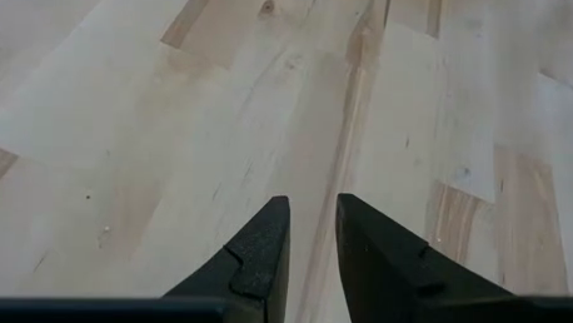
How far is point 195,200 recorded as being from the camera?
0.625ft

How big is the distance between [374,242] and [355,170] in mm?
150

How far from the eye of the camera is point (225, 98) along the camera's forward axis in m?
0.22

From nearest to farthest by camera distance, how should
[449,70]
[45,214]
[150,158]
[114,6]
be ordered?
[45,214], [150,158], [114,6], [449,70]

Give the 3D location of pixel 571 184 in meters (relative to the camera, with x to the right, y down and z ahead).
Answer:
(0.186, 0.015, 0.268)

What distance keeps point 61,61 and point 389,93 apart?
0.634 ft

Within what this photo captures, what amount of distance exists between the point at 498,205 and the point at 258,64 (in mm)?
165

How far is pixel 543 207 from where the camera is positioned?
0.824 ft

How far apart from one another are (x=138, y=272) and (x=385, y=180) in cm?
13.5

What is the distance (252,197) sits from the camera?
0.20 m

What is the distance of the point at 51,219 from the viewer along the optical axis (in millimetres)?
169

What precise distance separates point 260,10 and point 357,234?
0.22 m

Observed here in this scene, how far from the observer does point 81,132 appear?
0.19 metres

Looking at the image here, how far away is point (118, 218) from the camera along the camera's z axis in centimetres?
17.7

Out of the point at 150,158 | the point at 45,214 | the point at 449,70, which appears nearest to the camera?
the point at 45,214

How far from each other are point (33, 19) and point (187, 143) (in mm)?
113

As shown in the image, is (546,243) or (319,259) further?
(546,243)

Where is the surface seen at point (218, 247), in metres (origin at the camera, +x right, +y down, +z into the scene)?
(-0.031, 0.038, 0.183)

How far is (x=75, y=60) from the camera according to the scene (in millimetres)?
208

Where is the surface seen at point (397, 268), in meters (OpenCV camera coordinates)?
(0.018, 0.017, 0.067)

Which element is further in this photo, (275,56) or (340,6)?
(340,6)

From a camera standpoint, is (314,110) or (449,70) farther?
(449,70)

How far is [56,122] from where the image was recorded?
18.9 centimetres
